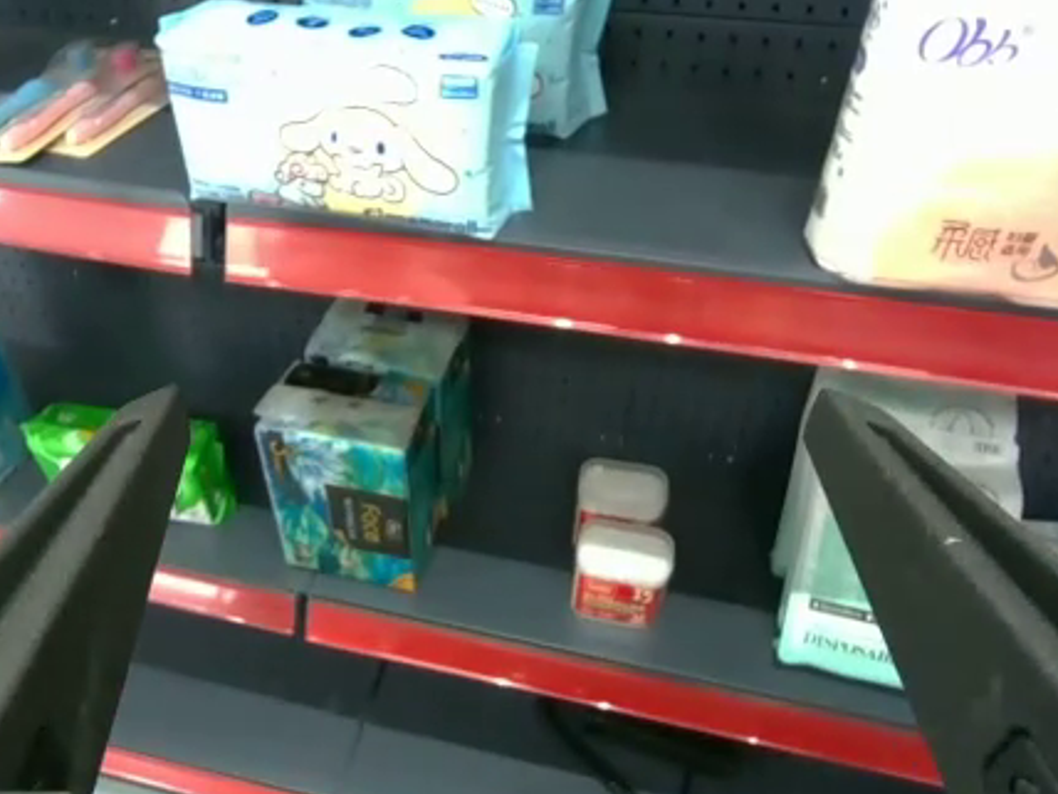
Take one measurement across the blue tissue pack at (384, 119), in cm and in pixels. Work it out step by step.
Real size ~ 20.3 cm
Opposite edges: (171, 102), (521, 131)
Apparent size = sqrt((521 - 171)**2 + (131 - 102)**2) = 351 px
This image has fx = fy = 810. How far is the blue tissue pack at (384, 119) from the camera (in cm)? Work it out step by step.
Depth = focal length * real size / apparent size = 810 * 20.3 / 351 = 46.8 cm
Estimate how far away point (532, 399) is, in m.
0.872
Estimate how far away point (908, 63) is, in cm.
37.2
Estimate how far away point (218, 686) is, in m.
1.063
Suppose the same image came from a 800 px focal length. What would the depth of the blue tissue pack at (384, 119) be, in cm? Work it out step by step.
Depth = focal length * real size / apparent size = 800 * 20.3 / 351 = 46.3 cm
